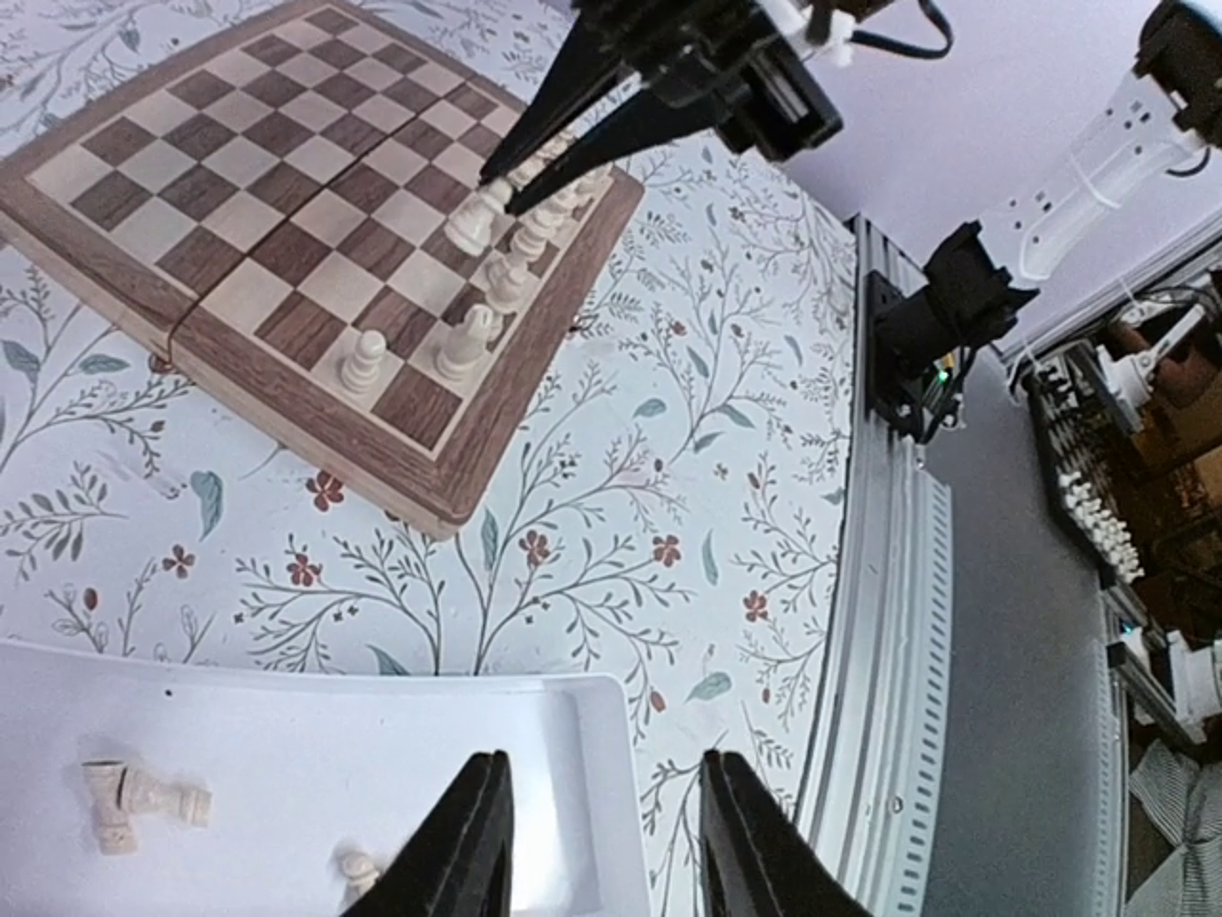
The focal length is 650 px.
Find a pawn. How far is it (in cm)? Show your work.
Position in the image: (358, 371)
Edge pixels: (349, 391), (378, 332)
Apparent span = sqrt((378 - 349)**2 + (391 - 332)**2) = 66 px
Physical span ~ 2.6 cm
Depth = focal length * physical span / apparent span = 650 * 2.6 / 66 = 25.6 cm
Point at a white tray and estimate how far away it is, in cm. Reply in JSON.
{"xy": [316, 763], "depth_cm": 20.1}
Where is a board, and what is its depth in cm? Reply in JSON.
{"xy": [249, 205], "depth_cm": 25.6}
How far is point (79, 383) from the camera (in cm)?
20.7
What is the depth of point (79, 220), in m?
0.207
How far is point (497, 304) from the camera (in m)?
0.308
